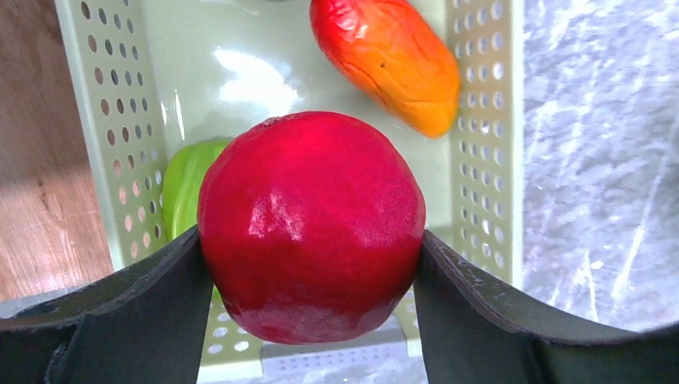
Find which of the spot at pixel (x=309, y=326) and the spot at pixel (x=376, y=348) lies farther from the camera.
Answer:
The spot at pixel (x=376, y=348) is the farther one.
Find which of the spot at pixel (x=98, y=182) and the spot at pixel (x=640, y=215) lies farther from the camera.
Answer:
The spot at pixel (x=640, y=215) is the farther one.
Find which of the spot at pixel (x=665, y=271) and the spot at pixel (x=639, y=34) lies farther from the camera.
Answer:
The spot at pixel (x=665, y=271) is the farther one.
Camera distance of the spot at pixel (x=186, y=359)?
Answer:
About 110 millimeters.
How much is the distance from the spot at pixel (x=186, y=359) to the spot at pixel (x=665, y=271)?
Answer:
Just about 372 millimeters.
